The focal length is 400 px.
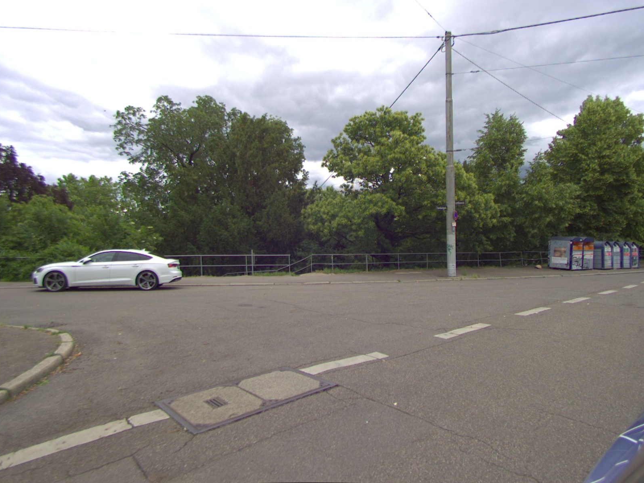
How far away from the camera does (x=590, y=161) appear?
29.0 m

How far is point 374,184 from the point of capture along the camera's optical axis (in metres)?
25.0

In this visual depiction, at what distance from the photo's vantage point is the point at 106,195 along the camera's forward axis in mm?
61445

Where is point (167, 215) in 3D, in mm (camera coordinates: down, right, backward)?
(-1566, -9777, -24974)

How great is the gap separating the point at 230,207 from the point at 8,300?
12.2 metres

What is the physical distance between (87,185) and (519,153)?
61.0 m

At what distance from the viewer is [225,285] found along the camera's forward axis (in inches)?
599

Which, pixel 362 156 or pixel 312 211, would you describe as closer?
pixel 362 156

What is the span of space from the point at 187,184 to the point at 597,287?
810 inches

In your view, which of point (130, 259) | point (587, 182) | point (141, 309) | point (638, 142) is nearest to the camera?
point (141, 309)

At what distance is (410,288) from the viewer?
13473mm

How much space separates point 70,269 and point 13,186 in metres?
27.5

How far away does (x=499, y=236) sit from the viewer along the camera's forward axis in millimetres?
26249

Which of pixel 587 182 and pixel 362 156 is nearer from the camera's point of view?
pixel 362 156

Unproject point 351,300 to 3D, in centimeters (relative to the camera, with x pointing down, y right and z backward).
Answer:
(148, 75, -1050)

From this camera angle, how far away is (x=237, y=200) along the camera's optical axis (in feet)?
75.9

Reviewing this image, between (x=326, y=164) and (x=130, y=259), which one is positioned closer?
(x=130, y=259)

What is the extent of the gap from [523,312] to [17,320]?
10.5 metres

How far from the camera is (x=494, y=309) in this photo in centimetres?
912

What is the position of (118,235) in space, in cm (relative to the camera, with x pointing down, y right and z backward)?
(-28, -941, -1821)

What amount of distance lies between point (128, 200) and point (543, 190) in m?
57.8

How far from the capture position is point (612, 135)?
97.1ft

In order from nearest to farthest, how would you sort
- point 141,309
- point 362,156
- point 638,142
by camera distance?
point 141,309
point 362,156
point 638,142
